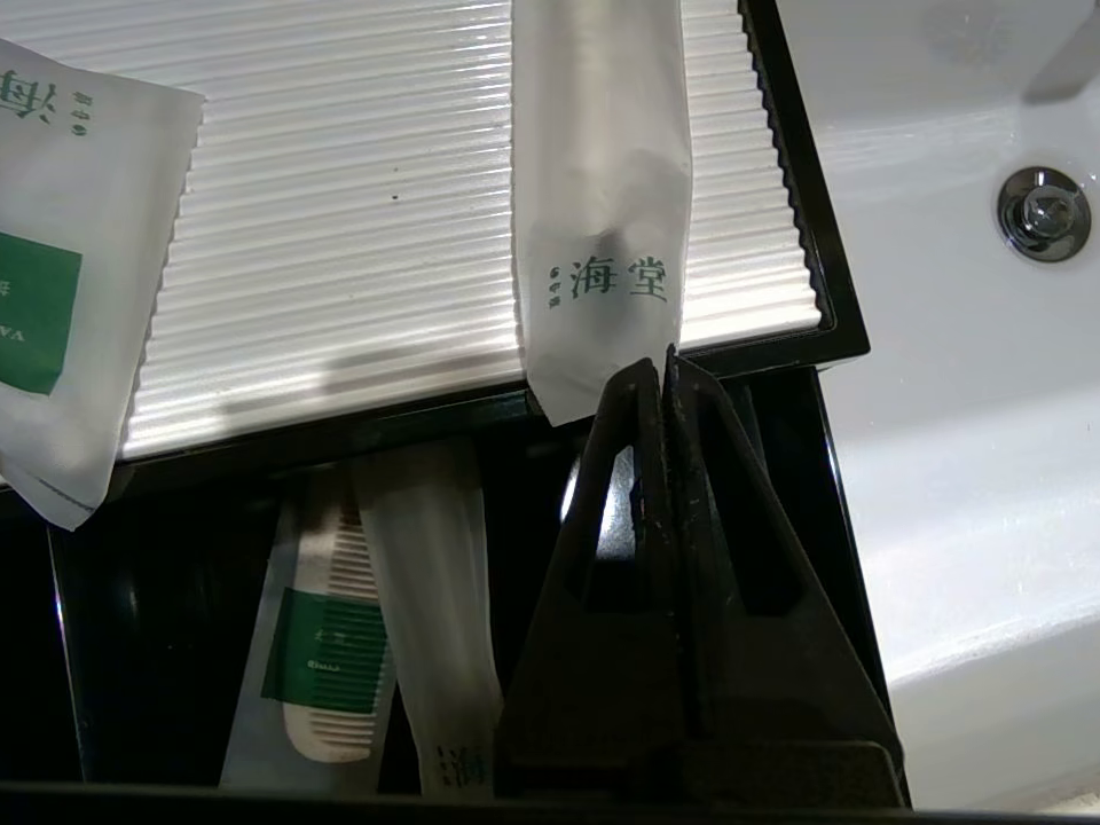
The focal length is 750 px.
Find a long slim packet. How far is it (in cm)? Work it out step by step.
Pixel: (598, 195)
Edge pixels: (512, 213), (690, 213)
Apparent span = 690 - 512 = 178 px
Real span ≈ 3.7 cm
Depth = focal length · real span / apparent span = 750 · 3.7 / 178 = 15.6 cm
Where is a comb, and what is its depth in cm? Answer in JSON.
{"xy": [329, 653], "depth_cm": 18.9}
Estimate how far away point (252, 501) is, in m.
0.199
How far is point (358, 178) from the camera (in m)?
0.161
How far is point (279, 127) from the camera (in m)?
0.161
